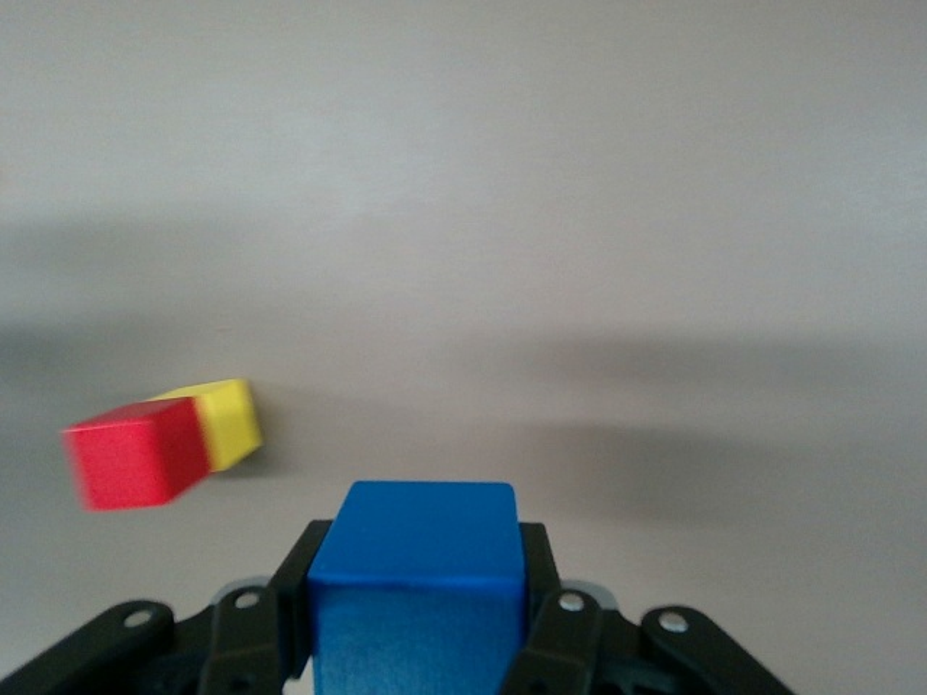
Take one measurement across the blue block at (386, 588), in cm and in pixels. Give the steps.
True span ≈ 4.8 cm
Opposite edges: (309, 588), (525, 588)
Span in pixels = 525 - 309 = 216 px
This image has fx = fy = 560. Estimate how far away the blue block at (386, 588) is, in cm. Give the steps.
Depth = focal length * true span / span in pixels = 560 * 4.8 / 216 = 12.4 cm
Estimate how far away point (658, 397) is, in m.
0.356
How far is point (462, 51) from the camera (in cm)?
33.3
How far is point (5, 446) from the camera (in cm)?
41.7
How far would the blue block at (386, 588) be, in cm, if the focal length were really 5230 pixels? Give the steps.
Depth = focal length * true span / span in pixels = 5230 * 4.8 / 216 = 116.2 cm
